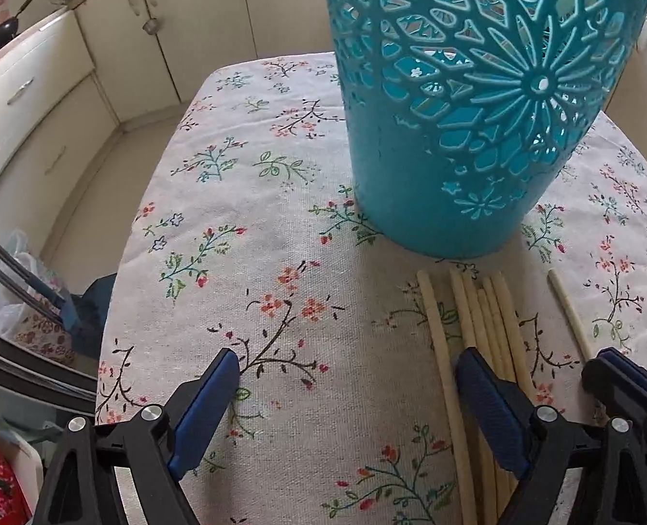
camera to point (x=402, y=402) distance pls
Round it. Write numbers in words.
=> Ten centimetres.
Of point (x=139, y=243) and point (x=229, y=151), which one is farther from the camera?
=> Point (x=229, y=151).
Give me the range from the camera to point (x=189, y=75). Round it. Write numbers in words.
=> Ninety centimetres.
